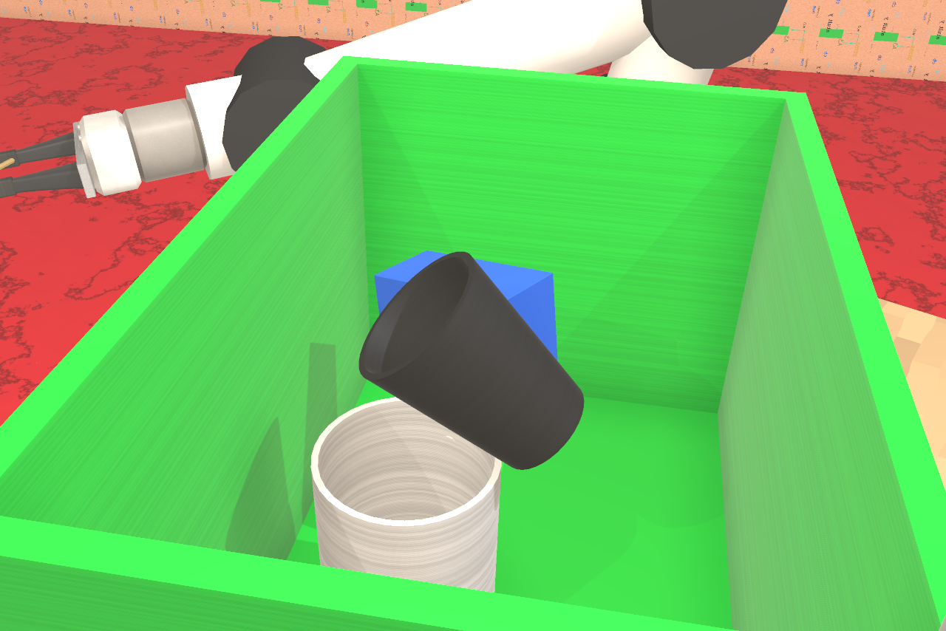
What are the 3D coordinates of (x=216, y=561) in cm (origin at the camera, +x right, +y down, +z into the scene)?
(-6.2, 5.9, 22.5)

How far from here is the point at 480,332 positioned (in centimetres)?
35.4

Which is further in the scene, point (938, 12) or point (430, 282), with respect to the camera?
point (938, 12)

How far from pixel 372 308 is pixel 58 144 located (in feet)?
0.934

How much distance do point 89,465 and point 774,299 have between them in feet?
1.064

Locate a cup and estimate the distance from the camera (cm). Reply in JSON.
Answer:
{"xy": [472, 364], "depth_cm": 35.5}

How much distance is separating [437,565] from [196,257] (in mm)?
160

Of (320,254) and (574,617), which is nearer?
(574,617)

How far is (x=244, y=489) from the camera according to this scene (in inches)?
16.91

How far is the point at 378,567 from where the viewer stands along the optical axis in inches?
15.37

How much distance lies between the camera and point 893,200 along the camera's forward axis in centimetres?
274.6

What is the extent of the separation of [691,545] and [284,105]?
40.5 centimetres

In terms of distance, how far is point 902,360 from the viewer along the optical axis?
0.679 m

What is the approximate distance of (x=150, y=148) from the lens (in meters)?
0.666

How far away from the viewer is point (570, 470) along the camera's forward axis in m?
0.569

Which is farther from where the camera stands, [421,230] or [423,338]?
[421,230]

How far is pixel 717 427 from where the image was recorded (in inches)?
23.88

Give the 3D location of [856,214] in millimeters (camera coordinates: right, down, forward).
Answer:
(1094, -288, 2664)
